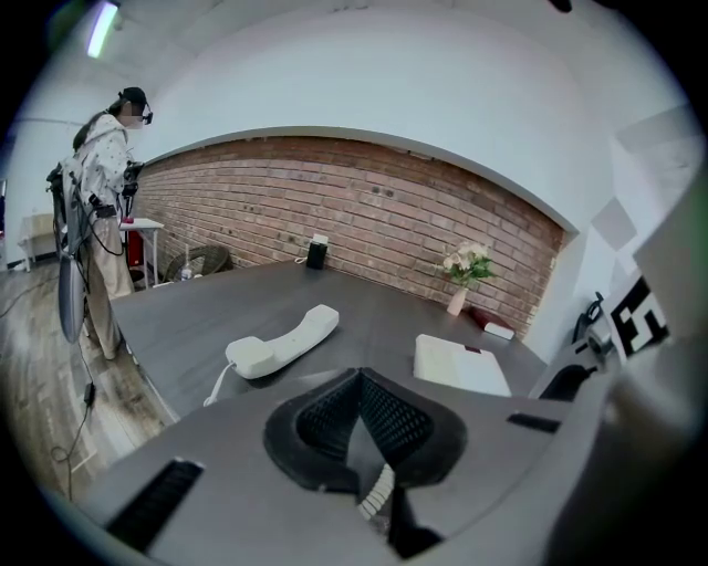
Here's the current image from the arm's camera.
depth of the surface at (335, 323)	31.0 centimeters
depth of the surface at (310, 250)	74.7 centimeters
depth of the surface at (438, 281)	79.5 centimeters
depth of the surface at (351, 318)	40.8 centimeters
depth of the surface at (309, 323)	27.8 centimeters
